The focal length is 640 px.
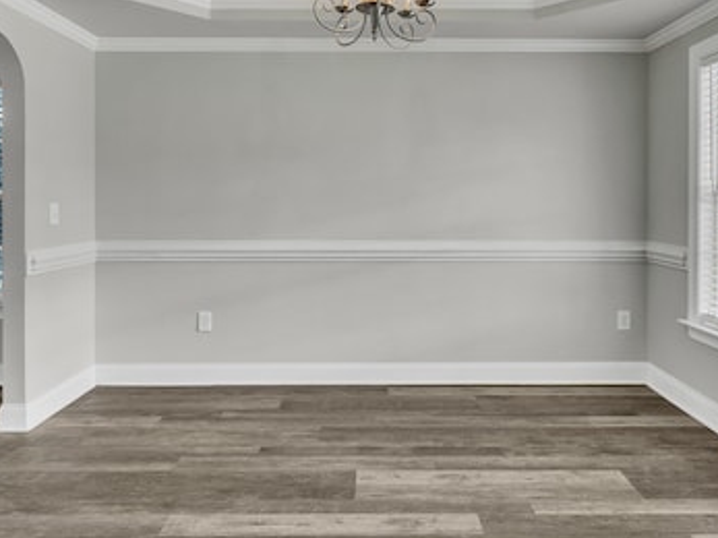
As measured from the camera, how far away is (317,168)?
4458 mm

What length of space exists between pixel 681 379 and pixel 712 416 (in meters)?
0.42

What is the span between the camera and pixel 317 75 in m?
4.37

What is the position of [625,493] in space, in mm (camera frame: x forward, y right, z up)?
(2947, 1191, -987)

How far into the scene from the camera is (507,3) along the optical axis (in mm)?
3807

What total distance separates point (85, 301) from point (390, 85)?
2.54 meters

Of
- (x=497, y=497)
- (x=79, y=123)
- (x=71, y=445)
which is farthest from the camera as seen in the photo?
(x=79, y=123)

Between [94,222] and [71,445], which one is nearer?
[71,445]

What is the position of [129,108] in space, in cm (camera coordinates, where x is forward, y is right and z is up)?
(442, -158, 112)

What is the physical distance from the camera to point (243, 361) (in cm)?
459

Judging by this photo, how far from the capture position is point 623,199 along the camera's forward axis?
445 centimetres

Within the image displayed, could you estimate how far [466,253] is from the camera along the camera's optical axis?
449cm

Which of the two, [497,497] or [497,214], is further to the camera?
[497,214]

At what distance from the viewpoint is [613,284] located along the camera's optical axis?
4522 mm

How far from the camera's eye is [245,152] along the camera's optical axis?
4445 millimetres

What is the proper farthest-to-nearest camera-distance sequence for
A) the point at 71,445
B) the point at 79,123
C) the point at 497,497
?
the point at 79,123
the point at 71,445
the point at 497,497

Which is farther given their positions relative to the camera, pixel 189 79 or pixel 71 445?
pixel 189 79

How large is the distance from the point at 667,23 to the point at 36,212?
4003 millimetres

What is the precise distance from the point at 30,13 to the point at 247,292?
2.17 meters

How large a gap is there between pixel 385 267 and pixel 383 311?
0.31 metres

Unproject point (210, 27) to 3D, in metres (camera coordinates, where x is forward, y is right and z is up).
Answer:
(4.06, -0.96, 1.56)

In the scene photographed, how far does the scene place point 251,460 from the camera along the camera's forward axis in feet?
11.0

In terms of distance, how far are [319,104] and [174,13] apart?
3.66 feet
